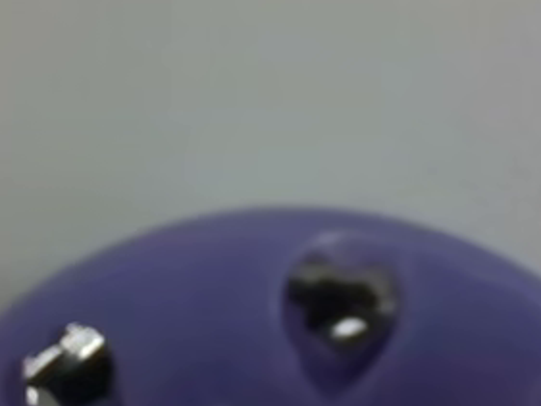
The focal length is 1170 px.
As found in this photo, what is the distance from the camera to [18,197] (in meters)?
0.142

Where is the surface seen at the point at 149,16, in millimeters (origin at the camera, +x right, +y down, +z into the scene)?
(-15, -23, 143)

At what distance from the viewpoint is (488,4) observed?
14.2 cm

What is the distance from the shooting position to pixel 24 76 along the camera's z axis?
143 millimetres

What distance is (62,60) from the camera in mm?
143

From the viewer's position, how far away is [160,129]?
14.2 centimetres

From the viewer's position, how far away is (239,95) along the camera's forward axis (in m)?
0.142

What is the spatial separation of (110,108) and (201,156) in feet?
0.041

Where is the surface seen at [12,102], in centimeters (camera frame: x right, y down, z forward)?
(-3.2, -1.2, 14.3)

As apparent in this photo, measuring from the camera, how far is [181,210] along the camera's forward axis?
0.142 metres

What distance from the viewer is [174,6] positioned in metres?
0.143

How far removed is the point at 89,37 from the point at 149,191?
2.0 centimetres

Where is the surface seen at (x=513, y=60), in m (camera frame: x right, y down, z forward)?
(0.029, -0.017, 0.141)

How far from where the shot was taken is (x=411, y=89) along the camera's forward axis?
0.142 m

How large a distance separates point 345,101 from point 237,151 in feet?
0.047
